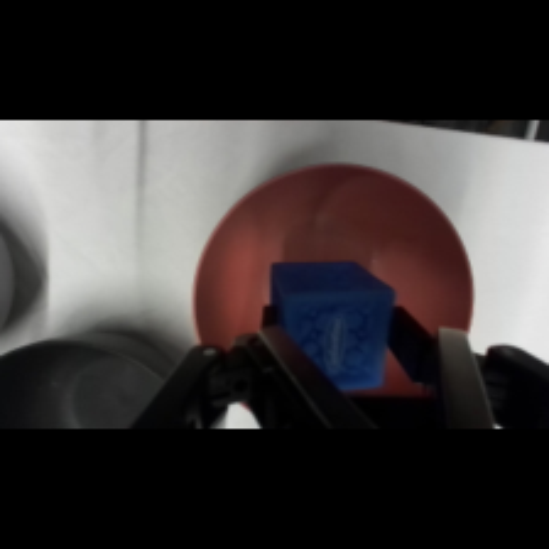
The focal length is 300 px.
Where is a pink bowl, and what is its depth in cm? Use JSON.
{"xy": [371, 219], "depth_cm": 21.7}
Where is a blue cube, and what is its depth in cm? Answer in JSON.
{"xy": [339, 314], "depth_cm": 13.2}
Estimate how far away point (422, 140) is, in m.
0.22
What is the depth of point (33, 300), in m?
0.24
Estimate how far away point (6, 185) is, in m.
0.23
